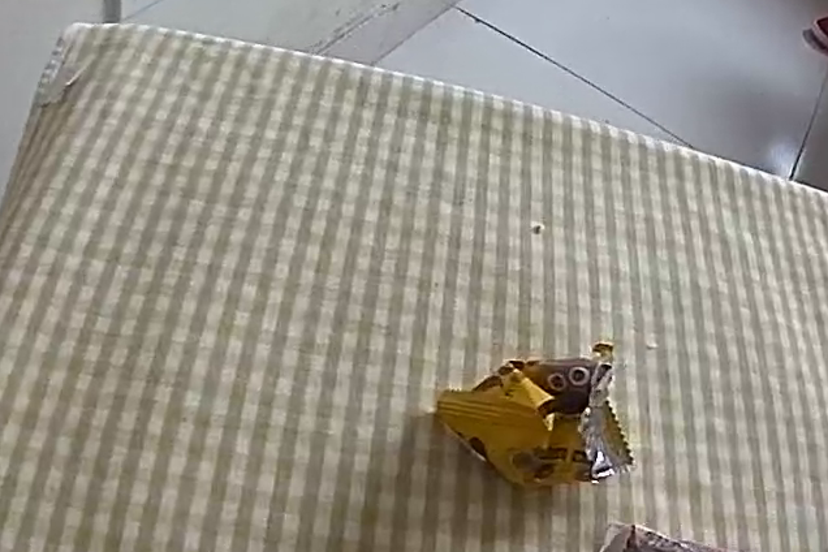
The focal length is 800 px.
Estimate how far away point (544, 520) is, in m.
0.277
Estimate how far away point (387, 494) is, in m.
0.267
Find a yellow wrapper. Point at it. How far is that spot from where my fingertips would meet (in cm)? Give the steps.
Where the fingertips would meet: pixel (473, 550), depth: about 13.1 cm
Yellow wrapper: pixel (540, 421), depth: about 25.2 cm
Ahead = object depth - fingertip depth = 25.2 - 13.1 = 12.1 cm
Right of the fingertips: about 2.1 cm
Down from the fingertips: about -1.0 cm
Distance = sqrt(ahead^2 + right^2 + down^2) = sqrt(12.1^2 + 2.1^2 + (-1.0)^2) = 12.3 cm
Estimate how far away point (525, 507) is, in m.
0.278
